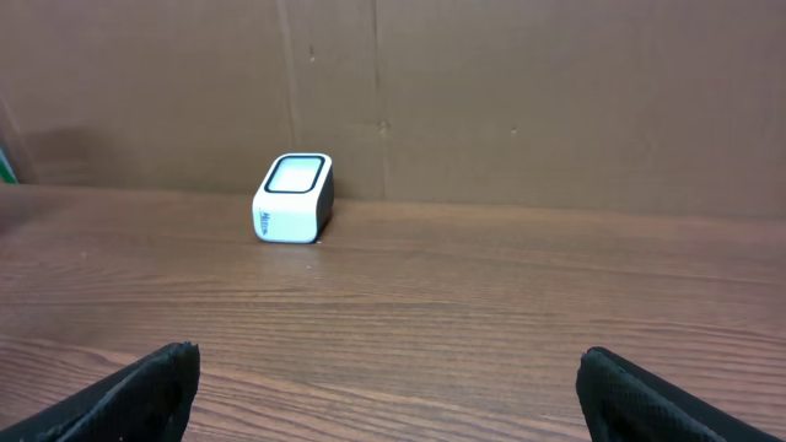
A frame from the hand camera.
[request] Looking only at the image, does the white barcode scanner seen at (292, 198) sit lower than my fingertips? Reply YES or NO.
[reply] NO
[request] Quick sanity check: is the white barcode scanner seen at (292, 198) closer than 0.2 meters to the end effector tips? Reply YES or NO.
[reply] NO
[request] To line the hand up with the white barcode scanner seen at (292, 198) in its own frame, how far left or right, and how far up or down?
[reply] left 0.127 meters, down 0.116 meters
